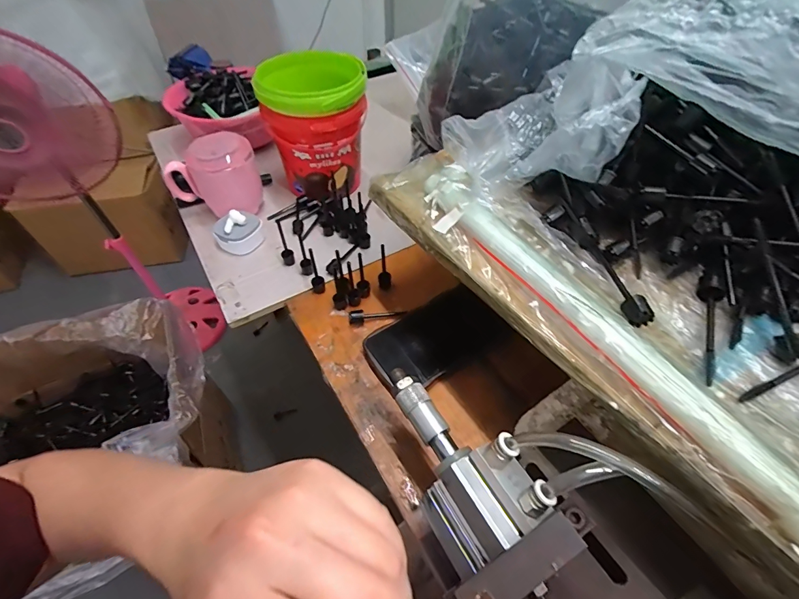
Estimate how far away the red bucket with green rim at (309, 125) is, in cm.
52.0
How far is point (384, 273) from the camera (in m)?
0.42
